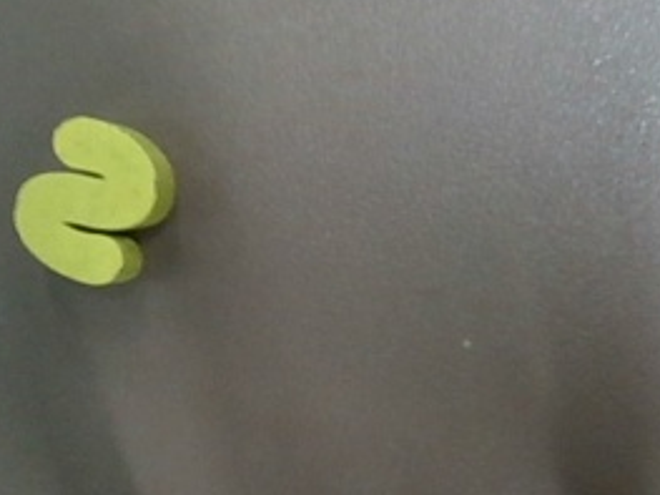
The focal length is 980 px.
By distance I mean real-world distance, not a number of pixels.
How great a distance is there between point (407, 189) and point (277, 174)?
0.069ft

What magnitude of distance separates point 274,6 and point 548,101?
45 millimetres

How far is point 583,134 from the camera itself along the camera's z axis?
0.147 metres

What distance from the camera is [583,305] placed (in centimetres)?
14.8

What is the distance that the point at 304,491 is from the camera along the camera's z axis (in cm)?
16.0

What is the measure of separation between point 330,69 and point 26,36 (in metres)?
0.050

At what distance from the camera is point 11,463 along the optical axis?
17.2cm

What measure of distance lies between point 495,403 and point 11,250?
8.4cm

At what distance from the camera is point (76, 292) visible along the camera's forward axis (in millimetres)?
167

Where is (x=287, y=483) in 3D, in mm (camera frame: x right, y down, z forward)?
(-7, 39, 161)

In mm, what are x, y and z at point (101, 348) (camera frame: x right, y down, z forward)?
(-37, 17, 167)

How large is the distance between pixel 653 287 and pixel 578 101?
0.101 feet

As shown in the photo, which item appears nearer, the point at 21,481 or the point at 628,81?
the point at 628,81

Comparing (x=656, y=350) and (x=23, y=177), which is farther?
(x=23, y=177)

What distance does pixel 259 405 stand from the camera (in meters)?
0.161

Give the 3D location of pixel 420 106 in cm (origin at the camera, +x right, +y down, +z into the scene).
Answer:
(1.4, -2.2, 15.2)

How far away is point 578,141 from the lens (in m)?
0.147

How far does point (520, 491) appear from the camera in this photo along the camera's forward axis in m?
0.152

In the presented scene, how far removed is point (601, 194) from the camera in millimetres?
147

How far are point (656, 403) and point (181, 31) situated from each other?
95 mm
